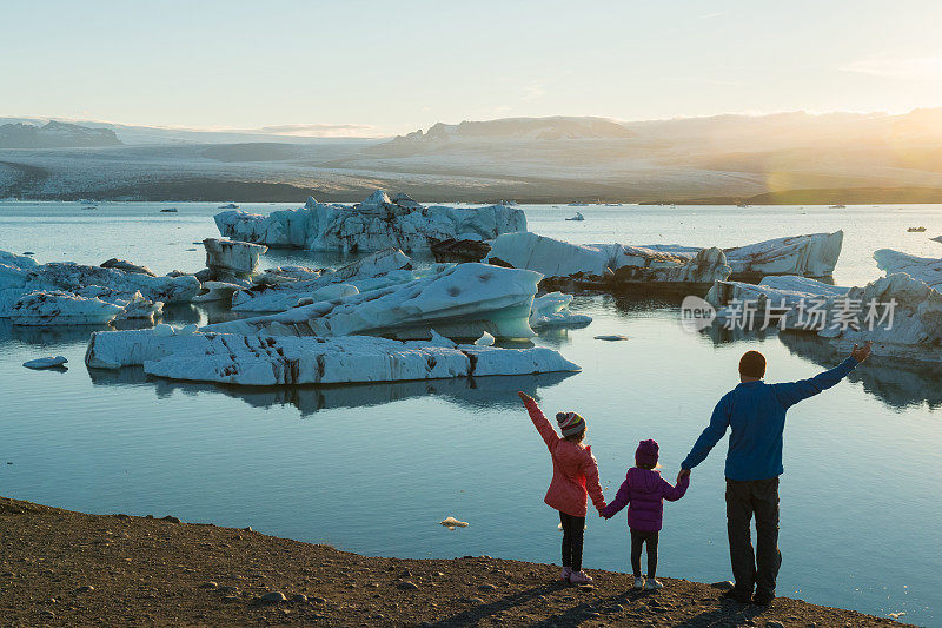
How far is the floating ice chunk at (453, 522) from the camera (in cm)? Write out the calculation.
Edges: (442, 519), (465, 528)
Real size ≈ 22.7 cm
Size in pixels = √((465 - 442)² + (528 - 519)²) = 25 px
Focal length ≈ 830 px
Depth = focal length × real size / size in pixels = 830 × 22.7 / 25 = 753.6 cm
